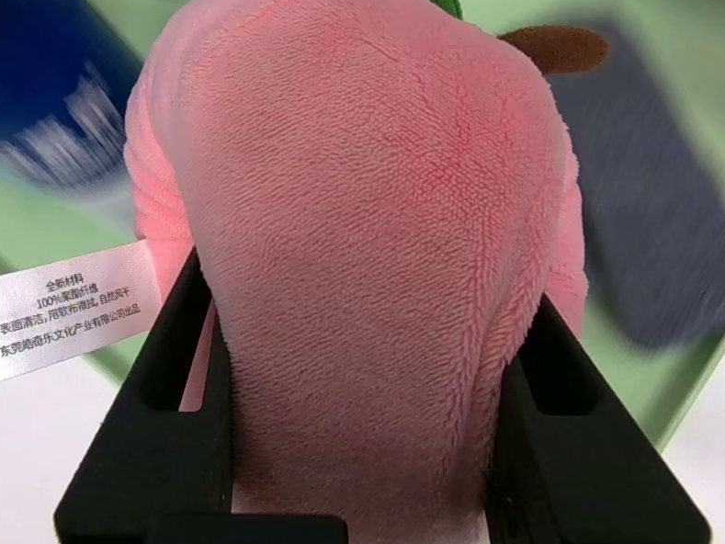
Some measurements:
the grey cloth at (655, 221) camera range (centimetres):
20.9
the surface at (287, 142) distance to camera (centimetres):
8.4
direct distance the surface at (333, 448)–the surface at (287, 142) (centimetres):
4.6
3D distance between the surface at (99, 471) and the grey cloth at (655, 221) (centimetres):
19.3
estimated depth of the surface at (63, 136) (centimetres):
13.3
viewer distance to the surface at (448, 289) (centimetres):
8.6
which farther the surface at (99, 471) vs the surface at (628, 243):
surface at (628, 243)
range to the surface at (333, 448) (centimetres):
9.2
